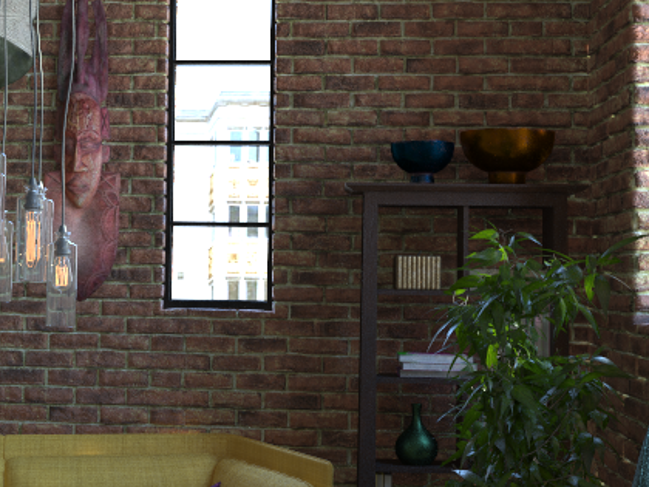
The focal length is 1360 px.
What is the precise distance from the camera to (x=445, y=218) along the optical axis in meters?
5.07

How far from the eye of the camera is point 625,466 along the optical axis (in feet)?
14.7

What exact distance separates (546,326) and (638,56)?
987 millimetres

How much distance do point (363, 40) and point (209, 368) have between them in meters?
1.35

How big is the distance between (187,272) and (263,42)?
930 millimetres

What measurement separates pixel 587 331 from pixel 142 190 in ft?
5.60

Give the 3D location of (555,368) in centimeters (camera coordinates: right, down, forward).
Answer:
(68, 37, 416)

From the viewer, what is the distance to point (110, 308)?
506cm

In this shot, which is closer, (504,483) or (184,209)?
(504,483)

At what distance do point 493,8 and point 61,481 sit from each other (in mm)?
2319

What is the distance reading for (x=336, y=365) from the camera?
16.6 ft

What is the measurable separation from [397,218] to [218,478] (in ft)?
3.76

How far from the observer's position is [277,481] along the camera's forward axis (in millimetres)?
4482

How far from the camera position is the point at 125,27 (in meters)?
5.08

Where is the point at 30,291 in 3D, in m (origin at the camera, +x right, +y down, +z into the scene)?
(-1.11, 0.18, 5.06)

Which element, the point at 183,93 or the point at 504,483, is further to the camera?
the point at 183,93

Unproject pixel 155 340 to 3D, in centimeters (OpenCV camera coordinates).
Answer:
(-63, 36, 506)

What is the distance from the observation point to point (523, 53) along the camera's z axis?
5089 millimetres

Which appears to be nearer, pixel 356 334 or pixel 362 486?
pixel 362 486

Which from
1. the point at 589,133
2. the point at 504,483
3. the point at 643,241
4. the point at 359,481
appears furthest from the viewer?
the point at 589,133

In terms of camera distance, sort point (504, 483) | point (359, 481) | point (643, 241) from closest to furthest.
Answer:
point (504, 483)
point (643, 241)
point (359, 481)

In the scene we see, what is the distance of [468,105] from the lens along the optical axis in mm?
5080

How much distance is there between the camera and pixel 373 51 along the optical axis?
5.08 meters
